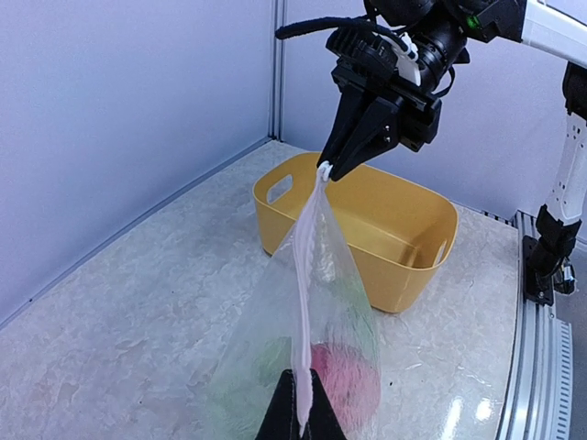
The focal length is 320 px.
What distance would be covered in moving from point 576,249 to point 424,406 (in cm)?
60.7

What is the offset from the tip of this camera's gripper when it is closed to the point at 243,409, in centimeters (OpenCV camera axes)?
(-6.1, 17.1, 23.9)

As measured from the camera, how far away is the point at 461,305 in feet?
1.56

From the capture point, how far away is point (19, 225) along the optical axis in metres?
0.40

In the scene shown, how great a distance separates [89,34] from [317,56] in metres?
0.57

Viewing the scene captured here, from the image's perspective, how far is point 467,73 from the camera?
2.024ft

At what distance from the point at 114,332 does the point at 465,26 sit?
1.891ft

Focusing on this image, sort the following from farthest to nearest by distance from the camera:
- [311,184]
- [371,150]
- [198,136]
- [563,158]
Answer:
[198,136] > [311,184] > [563,158] > [371,150]

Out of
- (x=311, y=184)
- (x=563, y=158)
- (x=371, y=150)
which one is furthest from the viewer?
(x=311, y=184)

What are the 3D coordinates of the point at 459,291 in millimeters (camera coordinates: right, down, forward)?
(283, 121, 500)

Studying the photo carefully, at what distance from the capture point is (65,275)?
1.616 ft

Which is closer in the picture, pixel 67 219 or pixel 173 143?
pixel 67 219

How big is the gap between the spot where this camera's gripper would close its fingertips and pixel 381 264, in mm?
323

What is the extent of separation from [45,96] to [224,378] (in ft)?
1.60

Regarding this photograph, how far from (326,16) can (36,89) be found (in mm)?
671

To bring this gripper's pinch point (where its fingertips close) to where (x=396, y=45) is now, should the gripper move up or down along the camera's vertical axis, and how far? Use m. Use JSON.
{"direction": "up", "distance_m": 0.171}

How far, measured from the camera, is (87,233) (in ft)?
1.75

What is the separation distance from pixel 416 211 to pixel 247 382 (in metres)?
0.40

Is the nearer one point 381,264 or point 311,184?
point 381,264

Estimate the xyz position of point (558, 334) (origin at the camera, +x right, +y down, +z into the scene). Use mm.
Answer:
(463, 199, 411)

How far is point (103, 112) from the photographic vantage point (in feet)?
1.57

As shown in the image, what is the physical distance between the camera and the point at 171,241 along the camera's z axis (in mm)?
566

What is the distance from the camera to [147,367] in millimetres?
372

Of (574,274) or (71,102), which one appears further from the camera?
(574,274)

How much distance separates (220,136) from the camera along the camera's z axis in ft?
2.56

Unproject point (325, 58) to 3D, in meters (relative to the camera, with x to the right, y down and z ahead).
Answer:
(0.081, -0.426, 0.777)

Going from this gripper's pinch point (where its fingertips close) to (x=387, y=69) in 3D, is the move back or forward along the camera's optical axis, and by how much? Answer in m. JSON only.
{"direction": "forward", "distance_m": 0.106}
